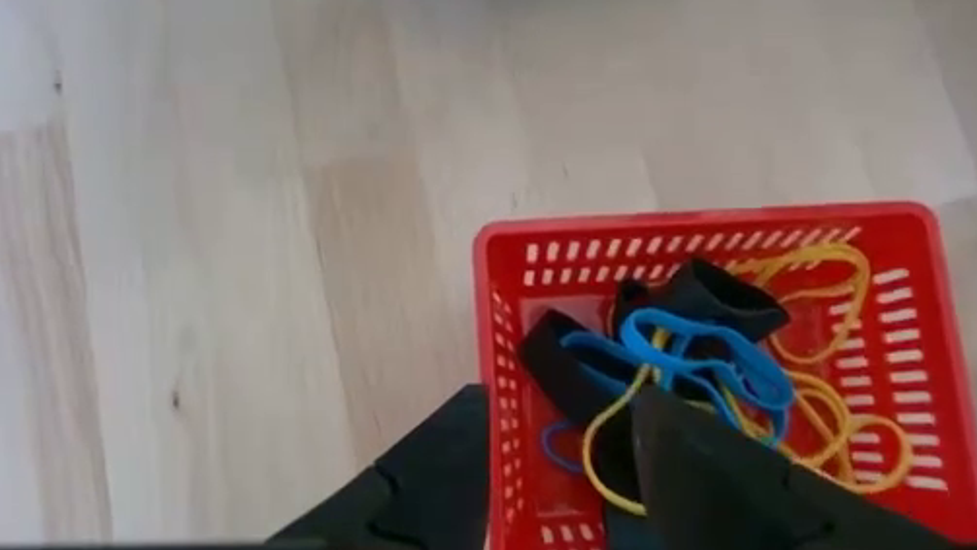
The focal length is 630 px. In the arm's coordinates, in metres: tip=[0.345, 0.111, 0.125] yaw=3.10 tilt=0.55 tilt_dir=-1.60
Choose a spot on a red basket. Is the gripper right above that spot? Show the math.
Red basket: at (548, 261)
Going straight down, the gripper lands at: (538, 423)
Offset right in the image ≈ 0.003 m
Offset up in the image ≈ 0.056 m
Image right, in the arm's axes = (cos(yaw), sin(yaw)) = (cos(3.10), sin(3.10)) = (-0.999, 0.042)
Image up, in the arm's axes = (-sin(yaw), cos(yaw)) = (-0.042, -0.999)
Move = offset right × image right + offset up × image up = 0.003 × (-0.999, 0.042) + 0.056 × (-0.042, -0.999) = (-0.005, -0.056) m
Target = tip + move = (0.345, 0.111) + (-0.005, -0.056) = (0.340, 0.055) m
Distance to move = √((-0.005)² + (-0.056)²) = 0.056 m
Lined up (within 0.02 m)? 0.056 ≥ 0.02, so no
